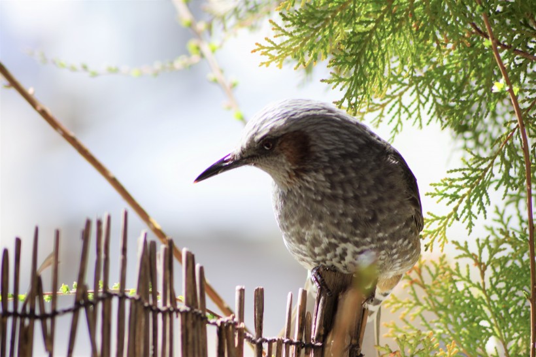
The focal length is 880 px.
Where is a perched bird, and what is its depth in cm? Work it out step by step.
Location: (334, 189)
Edges: (257, 113), (410, 266)
Size in the image = √((410 − 257)² + (266 − 113)²) = 216 px
Actual size ≈ 13.0 cm
Depth = focal length × actual size / size in the image = 880 × 13.0 / 216 = 53.0 cm
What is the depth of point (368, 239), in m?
0.528
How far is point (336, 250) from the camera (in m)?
0.532
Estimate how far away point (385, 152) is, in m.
0.563
